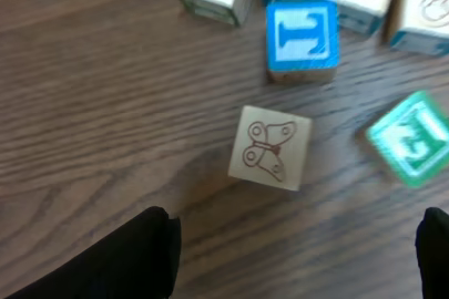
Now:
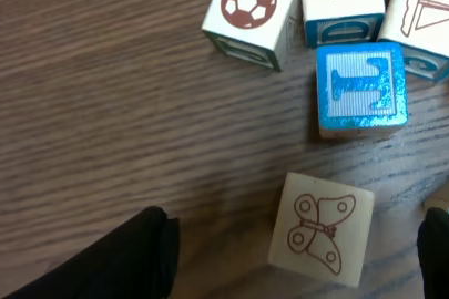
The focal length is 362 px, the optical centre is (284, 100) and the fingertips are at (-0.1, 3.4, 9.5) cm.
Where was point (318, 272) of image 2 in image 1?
[266, 180]
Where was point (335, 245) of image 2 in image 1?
[279, 160]
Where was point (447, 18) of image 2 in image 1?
out of view
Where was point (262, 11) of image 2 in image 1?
out of view
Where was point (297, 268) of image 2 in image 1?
[250, 178]
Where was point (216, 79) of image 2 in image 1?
[187, 34]
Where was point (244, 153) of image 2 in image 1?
[211, 96]
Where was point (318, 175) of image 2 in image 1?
[268, 108]
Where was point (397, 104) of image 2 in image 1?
[330, 51]
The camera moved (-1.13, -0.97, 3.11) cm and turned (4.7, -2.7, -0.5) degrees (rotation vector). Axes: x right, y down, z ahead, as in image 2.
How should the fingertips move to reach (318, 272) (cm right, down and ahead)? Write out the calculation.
In image 1: (266, 180)
Lens distortion: small
With the camera's turn undone = (266, 180) rotated by (-4.7, 2.7, 0.5) degrees = (282, 212)
Parallax in y = 212 - 272 = -60 px
Pixels from centre = 212 - 100 = 112 px
Depth = (focal length × move down - pixels from centre × move ahead) / parallax = (362 × (-0.97) - 112 × 3.11) / (-60) = (-351.14 - 348.32) / (-60) = -699.46 / (-60) = 11.7 cm
Right of the camera = (x - centre x) × depth / focal length = (318 - 284) × 11.7 / 362 = 1.1 cm
Down from the camera = (y - centre y) × depth / focal length = (272 - 100) × 11.7 / 362 = 5.6 cm
From the fingertips = (right, down, depth) - fingertips = (1.1, 5.6, 11.7) - (-0.1, 3.4, 9.5) = (1.2, 2.2, 2.2) cm
Between the fingers? no
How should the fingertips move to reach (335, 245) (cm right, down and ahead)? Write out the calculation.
In image 1: (279, 160)
Lens distortion: small
With the camera's turn undone = (279, 160) rotated by (-4.7, 2.7, 0.5) degrees = (295, 191)
Parallax in y = 191 - 245 = -54 px
Pixels from centre = 191 - 100 = 91 px
Depth = (focal length × move down - pixels from centre × move ahead) / parallax = (362 × (-0.97) - 91 × 3.11) / (-54) = (-351.14 - 283.01) / (-54) = -634.15 / (-54) = 11.7 cm
Right of the camera = (x - centre x) × depth / focal length = (335 - 284) × 11.7 / 362 = 1.6 cm
Down from the camera = (y - centre y) × depth / focal length = (245 - 100) × 11.7 / 362 = 4.7 cm
From the fingertips = (right, down, depth) - fingertips = (1.6, 4.7, 11.7) - (-0.1, 3.4, 9.5) = (1.7, 1.3, 2.2) cm
Between the fingers? no
